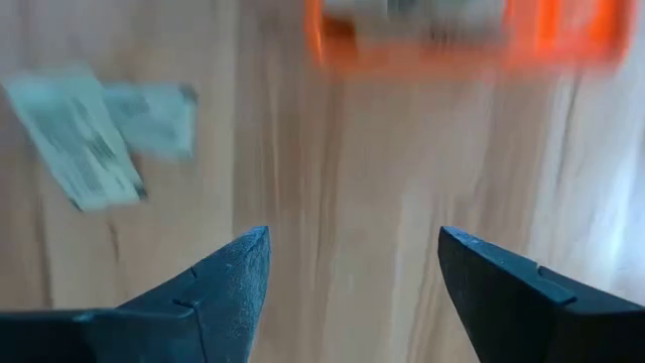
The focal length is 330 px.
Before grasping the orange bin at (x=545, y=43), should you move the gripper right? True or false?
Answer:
True.
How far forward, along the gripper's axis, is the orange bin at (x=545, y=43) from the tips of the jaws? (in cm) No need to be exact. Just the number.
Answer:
5
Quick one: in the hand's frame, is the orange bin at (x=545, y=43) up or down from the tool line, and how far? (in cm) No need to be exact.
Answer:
up: 6
